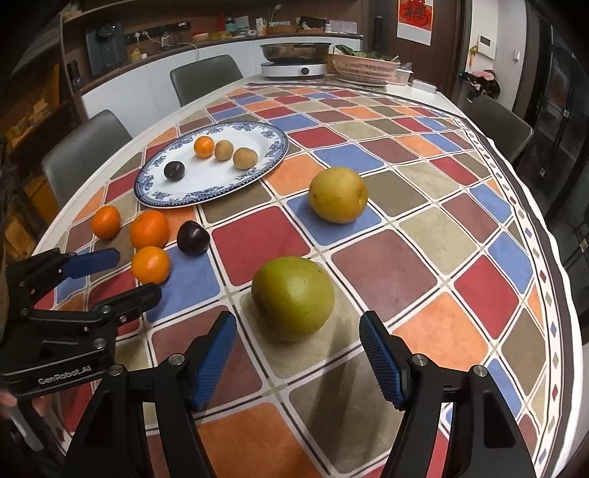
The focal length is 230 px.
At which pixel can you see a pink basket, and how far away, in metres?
[365,66], 0.493 metres

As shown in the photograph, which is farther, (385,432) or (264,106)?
(264,106)

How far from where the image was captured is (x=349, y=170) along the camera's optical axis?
0.572 feet

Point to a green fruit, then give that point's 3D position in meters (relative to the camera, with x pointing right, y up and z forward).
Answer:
[293, 297], at (-0.002, -0.022, 0.111)

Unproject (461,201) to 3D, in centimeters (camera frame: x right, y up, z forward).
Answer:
(20.1, 6.4, 22.0)

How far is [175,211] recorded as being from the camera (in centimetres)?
21.6

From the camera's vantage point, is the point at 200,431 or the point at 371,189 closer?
the point at 200,431

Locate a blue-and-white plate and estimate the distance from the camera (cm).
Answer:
(257, 128), 31.0 cm

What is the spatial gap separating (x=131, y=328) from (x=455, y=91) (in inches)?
99.98

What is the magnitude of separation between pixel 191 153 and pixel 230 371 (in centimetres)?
30.4

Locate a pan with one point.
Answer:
(294, 53)

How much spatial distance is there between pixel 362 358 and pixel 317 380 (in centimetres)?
3.2

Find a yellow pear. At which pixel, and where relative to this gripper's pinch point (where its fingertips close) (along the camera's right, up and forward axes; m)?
(337,194), offset (0.029, 0.082, 0.038)

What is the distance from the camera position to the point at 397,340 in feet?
0.289

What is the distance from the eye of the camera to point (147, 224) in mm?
167

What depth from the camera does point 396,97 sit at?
0.506m

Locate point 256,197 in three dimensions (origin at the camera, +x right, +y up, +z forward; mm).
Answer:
(-42, 57, 223)

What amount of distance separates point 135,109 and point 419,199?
1.207m

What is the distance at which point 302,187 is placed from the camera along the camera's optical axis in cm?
23.0

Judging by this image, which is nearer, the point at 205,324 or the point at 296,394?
the point at 296,394

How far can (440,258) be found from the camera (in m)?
0.173

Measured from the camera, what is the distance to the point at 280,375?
12.6 centimetres
